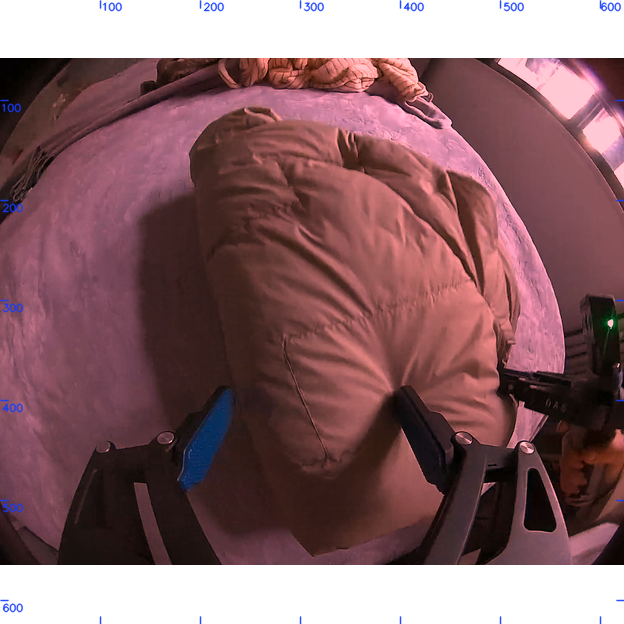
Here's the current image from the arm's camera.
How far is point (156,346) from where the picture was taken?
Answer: Maybe 195 millimeters.
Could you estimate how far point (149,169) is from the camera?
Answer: About 248 millimeters from the camera.
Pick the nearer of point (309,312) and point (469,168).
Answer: Point (309,312) is nearer.
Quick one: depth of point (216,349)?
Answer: 206 millimeters, roughly.
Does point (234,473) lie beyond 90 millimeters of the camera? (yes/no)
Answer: Yes.
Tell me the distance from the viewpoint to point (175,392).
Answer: It's about 188 millimeters away.
